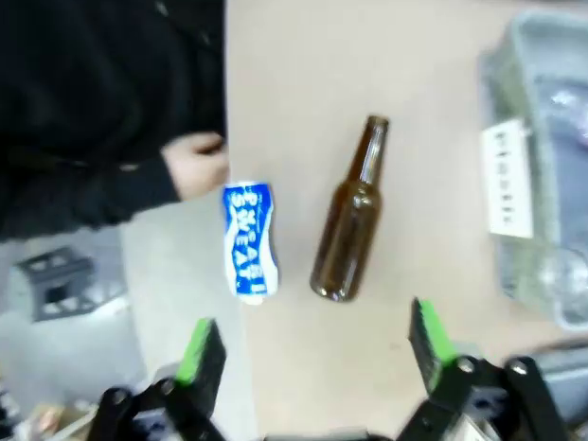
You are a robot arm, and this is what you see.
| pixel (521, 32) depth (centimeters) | 23 |
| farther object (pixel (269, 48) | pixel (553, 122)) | pixel (269, 48) |
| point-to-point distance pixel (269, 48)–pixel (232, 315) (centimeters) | 121 |
